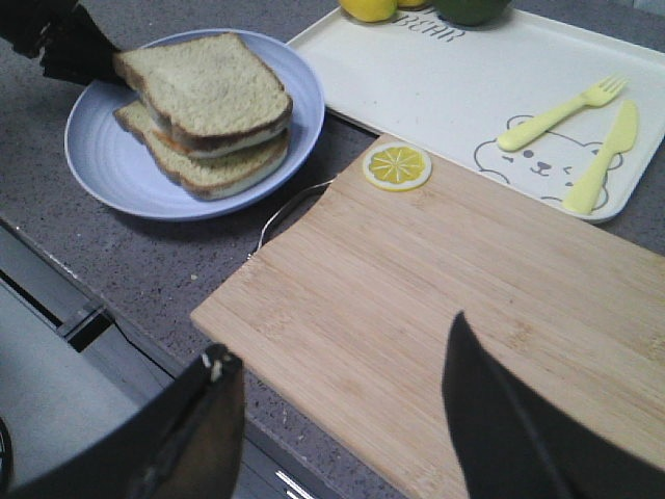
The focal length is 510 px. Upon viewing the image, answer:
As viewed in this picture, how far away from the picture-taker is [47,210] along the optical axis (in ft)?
1.464

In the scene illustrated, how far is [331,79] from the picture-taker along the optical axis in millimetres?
543

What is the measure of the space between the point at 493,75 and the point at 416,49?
3.61 inches

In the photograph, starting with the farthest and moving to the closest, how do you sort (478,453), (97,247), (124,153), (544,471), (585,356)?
(124,153) → (97,247) → (585,356) → (478,453) → (544,471)

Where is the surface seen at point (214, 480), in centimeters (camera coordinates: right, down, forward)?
(-2.1, 4.5, 9.5)

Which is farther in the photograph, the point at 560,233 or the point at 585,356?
the point at 560,233

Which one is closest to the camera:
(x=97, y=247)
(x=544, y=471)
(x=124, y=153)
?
(x=544, y=471)

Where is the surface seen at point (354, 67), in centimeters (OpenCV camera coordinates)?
(2.8, -18.5, 55.6)

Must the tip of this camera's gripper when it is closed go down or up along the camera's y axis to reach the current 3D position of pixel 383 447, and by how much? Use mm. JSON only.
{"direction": "down", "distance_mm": 87}

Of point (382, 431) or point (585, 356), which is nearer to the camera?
point (382, 431)

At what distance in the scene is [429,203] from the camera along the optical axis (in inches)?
16.03

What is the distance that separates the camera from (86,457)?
7.2 centimetres

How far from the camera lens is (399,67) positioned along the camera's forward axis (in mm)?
551

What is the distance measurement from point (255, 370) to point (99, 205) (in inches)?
8.79

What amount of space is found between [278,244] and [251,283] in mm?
38

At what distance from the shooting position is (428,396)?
309mm

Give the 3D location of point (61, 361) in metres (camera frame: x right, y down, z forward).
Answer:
(-0.706, 0.327, 1.363)

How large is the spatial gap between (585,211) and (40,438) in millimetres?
1329

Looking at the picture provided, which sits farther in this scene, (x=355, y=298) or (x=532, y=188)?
(x=532, y=188)

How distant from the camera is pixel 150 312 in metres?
0.375

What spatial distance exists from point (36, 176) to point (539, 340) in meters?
0.446

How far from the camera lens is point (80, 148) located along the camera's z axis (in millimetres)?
464

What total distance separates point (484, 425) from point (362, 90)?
1.568ft

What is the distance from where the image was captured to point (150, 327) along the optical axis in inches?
14.44

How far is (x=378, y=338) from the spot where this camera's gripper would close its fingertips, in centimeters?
22.4

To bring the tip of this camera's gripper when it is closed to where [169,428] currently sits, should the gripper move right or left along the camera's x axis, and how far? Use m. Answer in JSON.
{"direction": "left", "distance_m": 0.027}

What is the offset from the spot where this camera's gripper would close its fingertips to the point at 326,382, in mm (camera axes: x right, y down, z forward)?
(-5, 58, 202)
